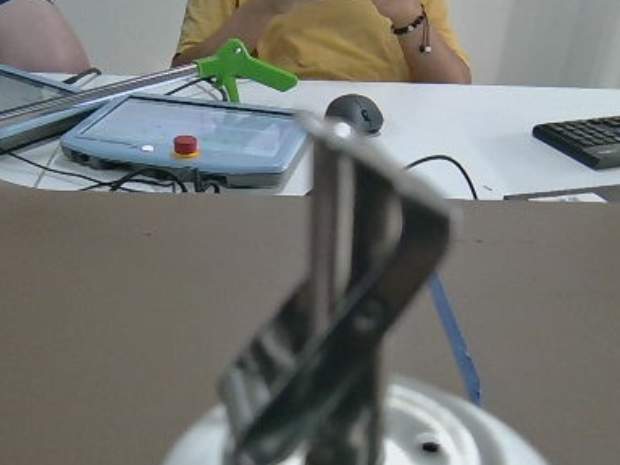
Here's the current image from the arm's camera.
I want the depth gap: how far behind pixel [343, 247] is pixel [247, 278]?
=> 38.2 cm.
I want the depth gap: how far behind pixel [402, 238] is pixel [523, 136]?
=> 98.1 cm.
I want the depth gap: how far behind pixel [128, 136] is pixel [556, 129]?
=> 15.6 cm.
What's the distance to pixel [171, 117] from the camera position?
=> 104.0 cm.
